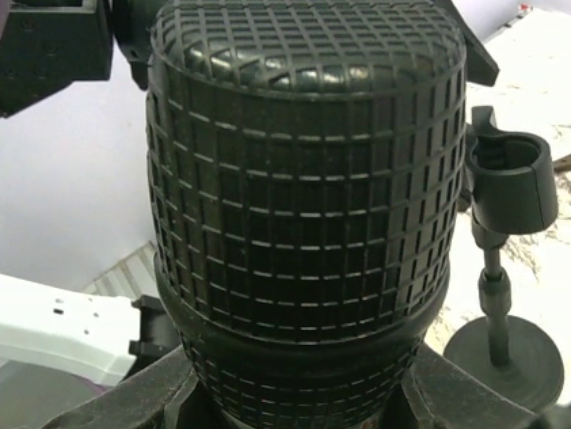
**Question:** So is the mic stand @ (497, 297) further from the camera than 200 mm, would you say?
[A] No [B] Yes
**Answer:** [B]

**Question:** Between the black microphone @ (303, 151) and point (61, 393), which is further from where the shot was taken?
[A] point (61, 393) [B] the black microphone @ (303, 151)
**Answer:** [A]

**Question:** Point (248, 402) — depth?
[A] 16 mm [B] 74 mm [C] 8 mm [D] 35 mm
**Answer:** [B]

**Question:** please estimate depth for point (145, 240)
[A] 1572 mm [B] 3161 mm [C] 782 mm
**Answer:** [C]

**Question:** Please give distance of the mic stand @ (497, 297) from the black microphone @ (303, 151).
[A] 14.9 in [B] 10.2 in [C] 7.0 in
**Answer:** [A]

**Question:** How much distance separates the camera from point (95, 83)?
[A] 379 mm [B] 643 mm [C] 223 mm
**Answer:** [B]

